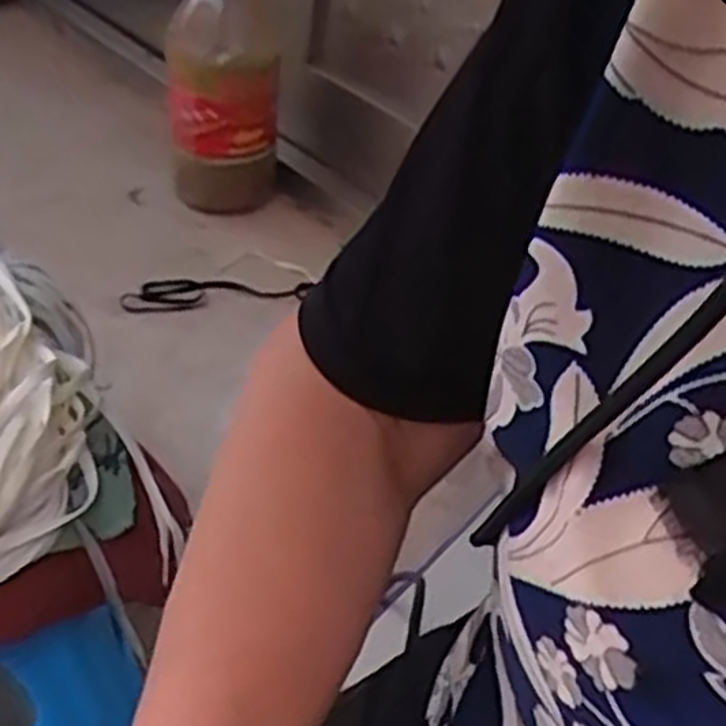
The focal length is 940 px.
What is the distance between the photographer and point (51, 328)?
656mm

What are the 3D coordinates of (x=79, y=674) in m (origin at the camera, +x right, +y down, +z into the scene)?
(-0.189, 0.207, 0.608)

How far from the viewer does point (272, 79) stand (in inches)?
52.74

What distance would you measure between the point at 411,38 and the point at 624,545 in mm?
1089

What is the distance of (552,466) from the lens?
0.26 metres

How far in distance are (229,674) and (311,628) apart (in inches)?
1.29

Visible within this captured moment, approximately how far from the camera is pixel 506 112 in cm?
27.3

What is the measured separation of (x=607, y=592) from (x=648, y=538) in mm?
17

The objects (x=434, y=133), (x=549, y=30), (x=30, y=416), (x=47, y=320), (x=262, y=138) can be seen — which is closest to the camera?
(x=549, y=30)

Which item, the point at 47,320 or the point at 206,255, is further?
the point at 206,255

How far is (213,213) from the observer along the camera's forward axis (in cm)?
136.8

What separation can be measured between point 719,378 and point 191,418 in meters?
0.88

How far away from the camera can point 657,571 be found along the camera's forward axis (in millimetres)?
233

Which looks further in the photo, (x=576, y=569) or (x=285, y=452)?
(x=285, y=452)

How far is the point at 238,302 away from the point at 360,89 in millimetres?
356

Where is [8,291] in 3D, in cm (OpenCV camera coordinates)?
(-24.3, -4.9, 64.0)

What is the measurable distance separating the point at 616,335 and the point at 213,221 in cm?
117.8

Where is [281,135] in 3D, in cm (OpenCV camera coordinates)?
(-11.6, -32.2, 135.3)

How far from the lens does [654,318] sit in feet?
0.79

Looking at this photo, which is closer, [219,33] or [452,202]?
[452,202]

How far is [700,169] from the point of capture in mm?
231

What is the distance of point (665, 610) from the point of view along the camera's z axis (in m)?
0.23

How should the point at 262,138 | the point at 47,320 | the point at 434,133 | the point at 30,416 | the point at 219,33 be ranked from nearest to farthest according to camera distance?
1. the point at 434,133
2. the point at 30,416
3. the point at 47,320
4. the point at 219,33
5. the point at 262,138
